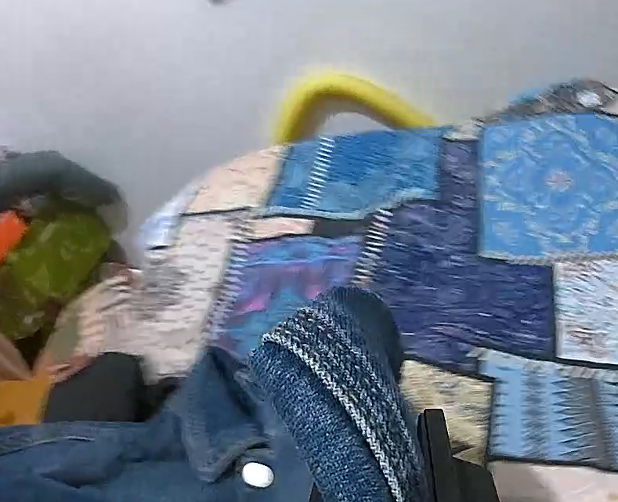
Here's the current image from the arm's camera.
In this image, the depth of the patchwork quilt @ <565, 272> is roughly 0.46 m.
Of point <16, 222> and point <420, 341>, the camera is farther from point <16, 222>.
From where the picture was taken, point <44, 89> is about 1.49 m away.
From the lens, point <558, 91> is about 0.60 m away.
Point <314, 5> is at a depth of 1.21 m.
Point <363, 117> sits 1.37 m from the camera.
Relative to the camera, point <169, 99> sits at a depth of 1.47 m.
